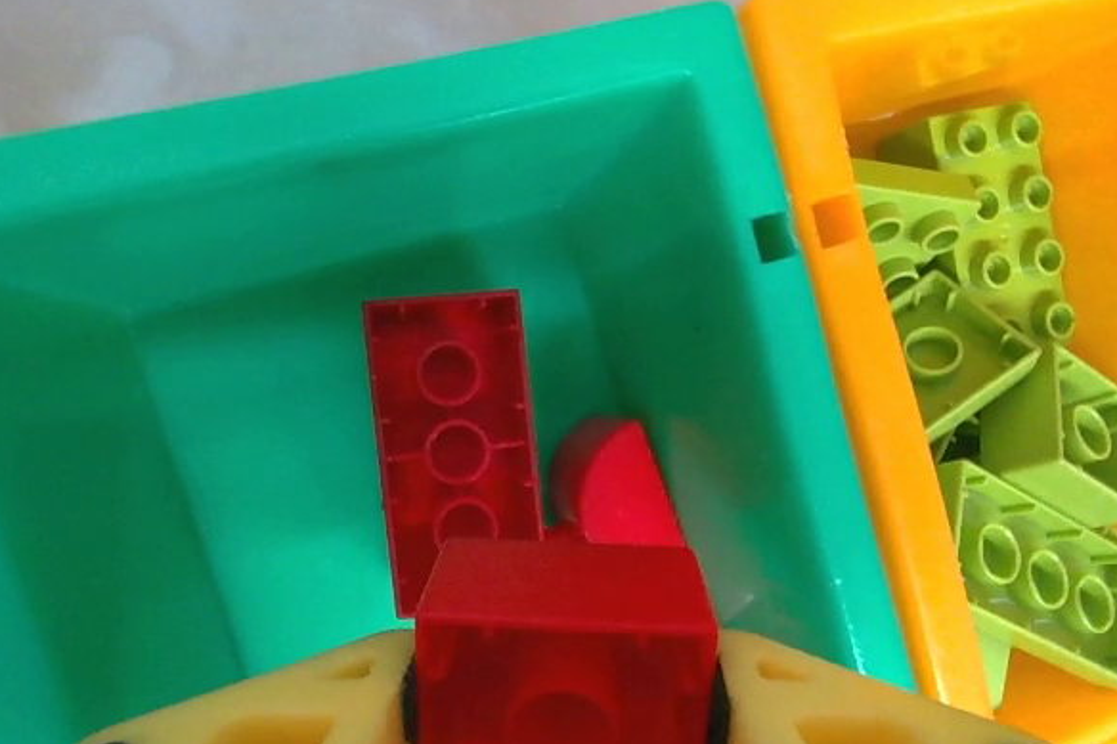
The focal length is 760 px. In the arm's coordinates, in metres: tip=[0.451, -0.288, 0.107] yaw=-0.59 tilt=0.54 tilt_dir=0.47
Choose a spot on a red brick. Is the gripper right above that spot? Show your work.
Red brick: at (561, 637)
Going straight down, the gripper lands at: (563, 669)
Gap right in the picture ≈ -0.005 m
Gap up in the picture ≈ 0.010 m
Picture right, in the arm's axes = (cos(yaw), sin(yaw)) = (cos(-0.59), sin(-0.59)) = (0.831, -0.556)
Picture up, in the arm's axes = (-sin(yaw), cos(yaw)) = (0.556, 0.831)
Move = gap right · picture right + gap up · picture up = -0.005 · (0.831, -0.556) + 0.010 · (0.556, 0.831) = (0.001, 0.011) m
Target = tip + move = (0.451, -0.288) + (0.001, 0.011) = (0.452, -0.277) m
Length of the move = √(0.001² + 0.011²) = 0.011 m
Lined up (within 0.02 m)? 0.011 < 0.02, so yes
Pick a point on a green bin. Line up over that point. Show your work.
Green bin: at (245, 197)
Going straight down, the gripper lands at: (563, 669)
Gap right in the picture ≈ -0.039 m
Gap up in the picture ≈ 0.060 m
Picture right, in the arm's axes = (cos(yaw), sin(yaw)) = (cos(-0.59), sin(-0.59)) = (0.831, -0.556)
Picture up, in the arm's axes = (-sin(yaw), cos(yaw)) = (0.556, 0.831)
Move = gap right · picture right + gap up · picture up = -0.039 · (0.831, -0.556) + 0.060 · (0.556, 0.831) = (0.001, 0.072) m
Target = tip + move = (0.451, -0.288) + (0.001, 0.072) = (0.452, -0.216) m
Length of the move = √(0.001² + 0.072²) = 0.072 m
Lined up to begin with (within 0.02 m)? 0.072 ≥ 0.02, so no
